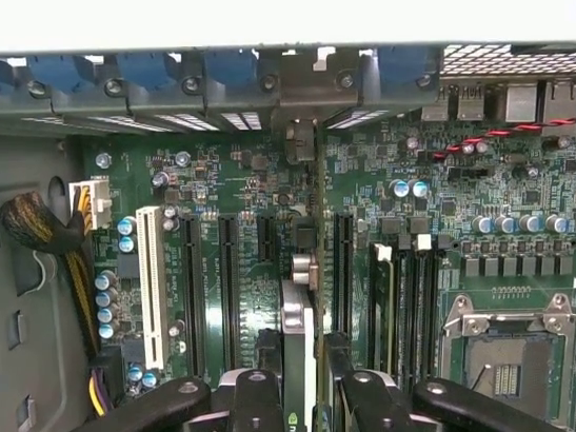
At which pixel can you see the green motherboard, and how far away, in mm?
(245, 179), 221 mm

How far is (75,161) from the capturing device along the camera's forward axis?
215 mm

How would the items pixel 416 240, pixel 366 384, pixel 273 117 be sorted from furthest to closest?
pixel 416 240, pixel 273 117, pixel 366 384

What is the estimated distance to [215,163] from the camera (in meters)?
0.219

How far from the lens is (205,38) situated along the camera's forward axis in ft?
0.220

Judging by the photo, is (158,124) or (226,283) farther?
(226,283)

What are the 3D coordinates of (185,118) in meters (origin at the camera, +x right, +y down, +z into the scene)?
(-0.034, -0.032, 0.136)

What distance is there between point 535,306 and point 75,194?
0.253 metres

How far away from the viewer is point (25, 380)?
0.571 feet

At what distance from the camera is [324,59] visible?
10.8cm

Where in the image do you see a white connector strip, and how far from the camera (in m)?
[152,287], 0.216 m

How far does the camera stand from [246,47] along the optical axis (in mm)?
69

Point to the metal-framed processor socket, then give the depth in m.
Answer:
(511,349), 0.239 m

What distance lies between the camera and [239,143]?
21.8 cm

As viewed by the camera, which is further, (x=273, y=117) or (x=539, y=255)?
(x=539, y=255)

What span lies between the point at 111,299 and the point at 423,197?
17.8 cm

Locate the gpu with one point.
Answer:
(297, 338)

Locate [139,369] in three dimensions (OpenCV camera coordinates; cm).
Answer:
(-8.2, 8.5, 22.7)

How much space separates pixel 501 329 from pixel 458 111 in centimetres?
12.6

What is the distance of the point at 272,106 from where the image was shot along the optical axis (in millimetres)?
113

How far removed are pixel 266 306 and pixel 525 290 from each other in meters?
0.146
